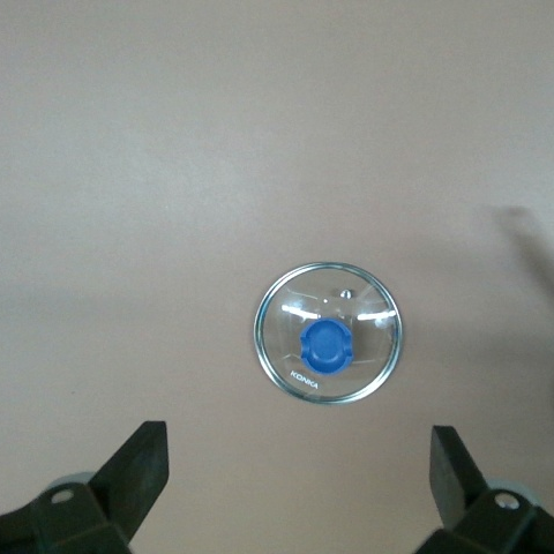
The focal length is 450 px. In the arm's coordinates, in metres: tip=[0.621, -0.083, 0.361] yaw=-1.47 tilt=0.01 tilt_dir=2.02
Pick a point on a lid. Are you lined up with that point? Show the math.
Lid: at (327, 335)
Where the gripper would land: (324, 305)
Gap right in the image ≈ 0.005 m
Gap up in the image ≈ -0.023 m
Image right, in the arm's axes = (cos(yaw), sin(yaw)) = (cos(-1.47), sin(-1.47)) = (0.101, -0.995)
Image up, in the arm's axes = (-sin(yaw), cos(yaw)) = (0.995, 0.101)
Move = gap right × image right + gap up × image up = 0.005 × (0.101, -0.995) + (-0.023) × (0.995, 0.101) = (-0.022, -0.007) m
Goal = tip + move = (0.621, -0.083) + (-0.022, -0.007) = (0.599, -0.090) m
Distance to move = √((-0.022)² + (-0.007)²) = 0.023 m
Lined up (within 0.02 m)? 0.023 ≥ 0.02, so no
